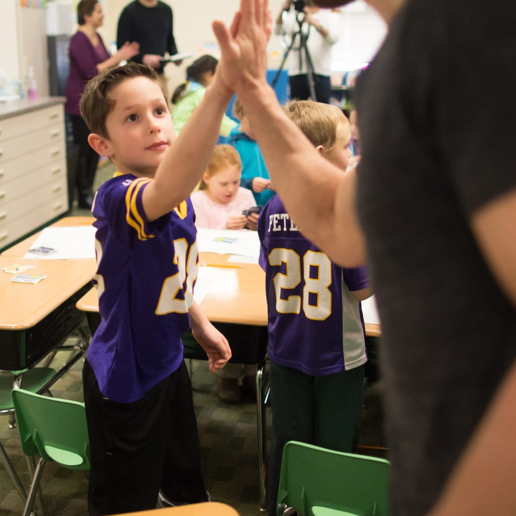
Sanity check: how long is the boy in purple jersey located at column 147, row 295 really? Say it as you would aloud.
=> one hundred eleven centimetres
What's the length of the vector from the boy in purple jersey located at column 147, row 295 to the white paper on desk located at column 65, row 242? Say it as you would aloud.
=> ninety-eight centimetres
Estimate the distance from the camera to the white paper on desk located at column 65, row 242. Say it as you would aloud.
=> three hundred sixty-eight centimetres
